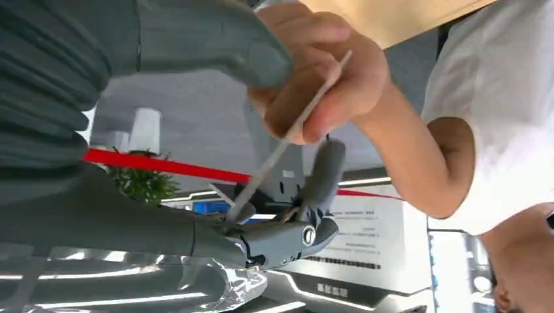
The surface at (287, 169) — depth? Approximately 4.1 feet
